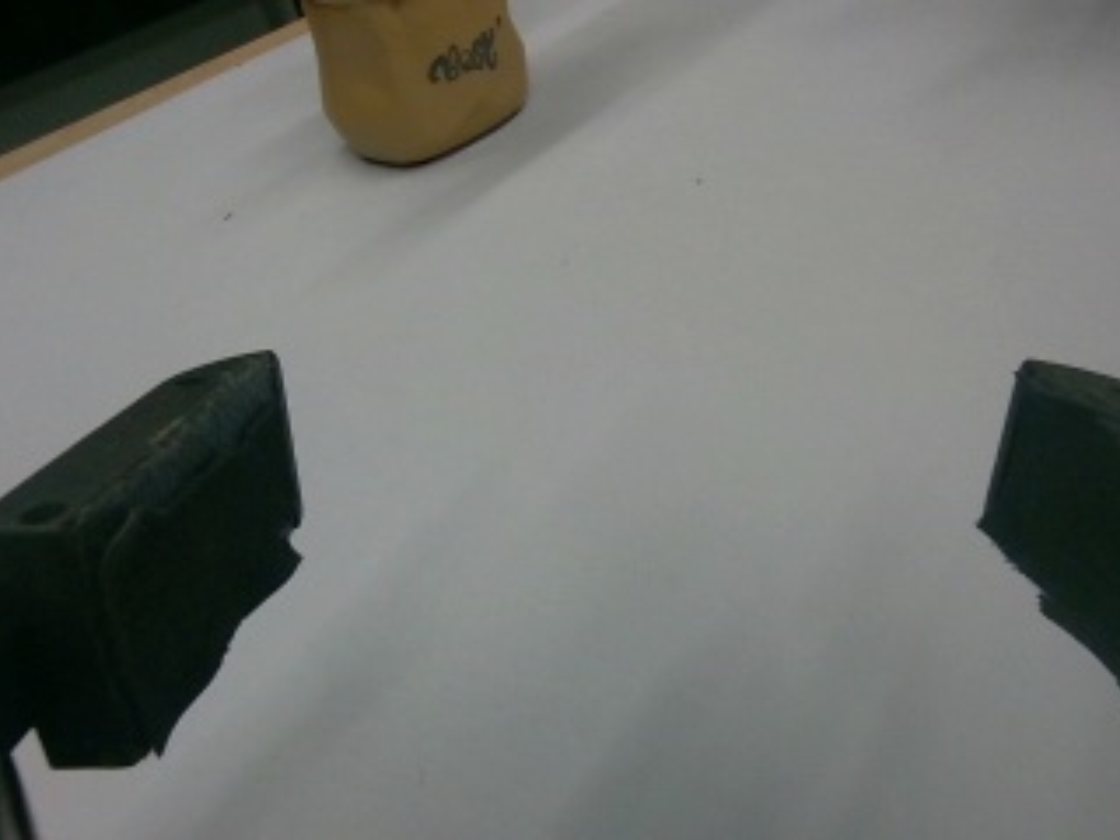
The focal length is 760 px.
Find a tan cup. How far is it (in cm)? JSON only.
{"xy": [421, 57], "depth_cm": 27.4}
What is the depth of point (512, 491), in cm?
17.9
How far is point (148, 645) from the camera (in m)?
0.07
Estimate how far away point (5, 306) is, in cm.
27.1
